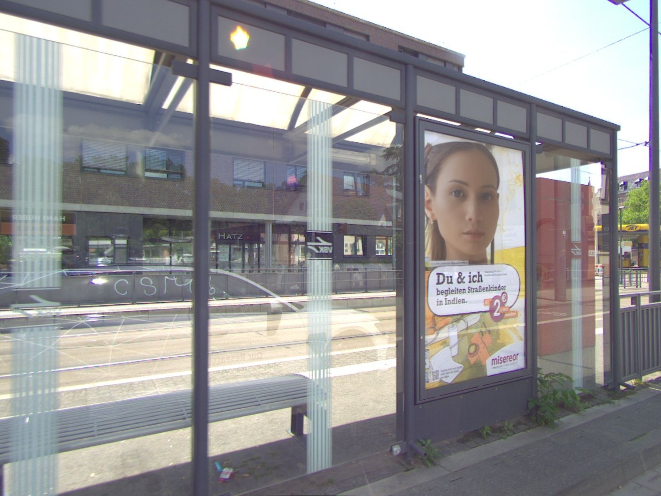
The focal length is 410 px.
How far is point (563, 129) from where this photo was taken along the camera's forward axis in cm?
384

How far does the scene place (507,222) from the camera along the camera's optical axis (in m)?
3.35

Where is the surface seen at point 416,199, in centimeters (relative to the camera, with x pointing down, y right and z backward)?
(-31, 57, -274)

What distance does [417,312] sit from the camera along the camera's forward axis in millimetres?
2761

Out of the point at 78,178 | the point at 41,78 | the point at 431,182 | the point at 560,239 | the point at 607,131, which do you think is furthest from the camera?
the point at 78,178

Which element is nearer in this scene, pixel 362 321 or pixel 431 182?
pixel 431 182

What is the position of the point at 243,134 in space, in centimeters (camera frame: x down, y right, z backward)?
(-108, -86, -400)

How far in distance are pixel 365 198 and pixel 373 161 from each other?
77.4 feet

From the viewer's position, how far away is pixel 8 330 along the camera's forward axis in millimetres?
8356

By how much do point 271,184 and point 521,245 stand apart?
22.2 metres

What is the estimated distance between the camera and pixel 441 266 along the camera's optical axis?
9.60ft

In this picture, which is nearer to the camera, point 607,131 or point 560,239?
point 560,239

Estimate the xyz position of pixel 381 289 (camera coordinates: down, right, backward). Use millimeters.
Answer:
(1481, 1871, -15046)

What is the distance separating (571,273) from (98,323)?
9521mm

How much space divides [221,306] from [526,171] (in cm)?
914

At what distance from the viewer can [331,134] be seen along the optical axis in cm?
242

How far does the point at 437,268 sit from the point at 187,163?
180cm

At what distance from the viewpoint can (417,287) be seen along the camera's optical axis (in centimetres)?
278

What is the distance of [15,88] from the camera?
1.63 m

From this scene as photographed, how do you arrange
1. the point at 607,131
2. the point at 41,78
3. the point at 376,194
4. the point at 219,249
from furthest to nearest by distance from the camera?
the point at 376,194 → the point at 219,249 → the point at 607,131 → the point at 41,78

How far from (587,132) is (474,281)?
6.79 feet

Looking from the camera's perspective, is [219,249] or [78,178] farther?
[219,249]

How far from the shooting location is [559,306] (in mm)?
3859
